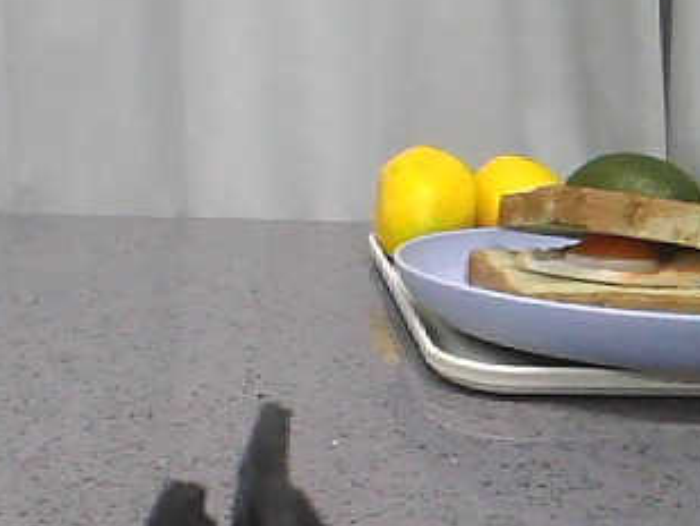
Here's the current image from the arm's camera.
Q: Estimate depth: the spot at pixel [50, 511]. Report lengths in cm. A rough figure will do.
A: 36 centimetres
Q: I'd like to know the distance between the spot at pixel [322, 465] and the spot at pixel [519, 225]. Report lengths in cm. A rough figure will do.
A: 20 centimetres
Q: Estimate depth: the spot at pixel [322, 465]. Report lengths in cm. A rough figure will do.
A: 40 centimetres
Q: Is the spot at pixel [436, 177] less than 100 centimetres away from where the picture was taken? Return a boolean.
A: true
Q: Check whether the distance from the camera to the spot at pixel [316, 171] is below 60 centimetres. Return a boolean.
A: false
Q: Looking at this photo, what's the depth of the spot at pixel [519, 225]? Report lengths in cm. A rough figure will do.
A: 55 centimetres
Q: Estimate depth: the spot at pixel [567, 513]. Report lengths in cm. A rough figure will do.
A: 38 centimetres
